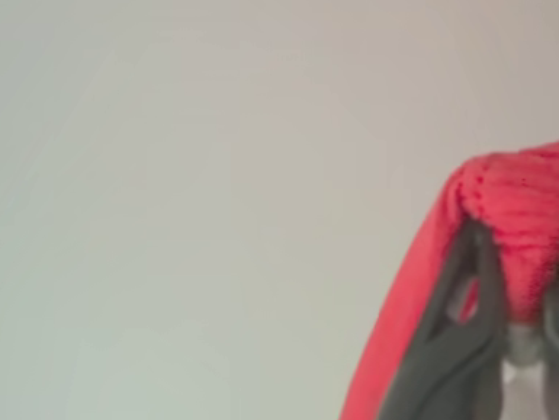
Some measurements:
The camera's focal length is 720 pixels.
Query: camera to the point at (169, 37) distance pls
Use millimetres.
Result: About 403 mm
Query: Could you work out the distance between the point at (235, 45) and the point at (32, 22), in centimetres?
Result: About 9.4 cm
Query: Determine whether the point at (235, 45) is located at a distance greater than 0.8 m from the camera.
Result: No
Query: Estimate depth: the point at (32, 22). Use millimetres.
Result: About 399 mm
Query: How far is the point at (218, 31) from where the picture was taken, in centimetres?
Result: About 39.9 cm
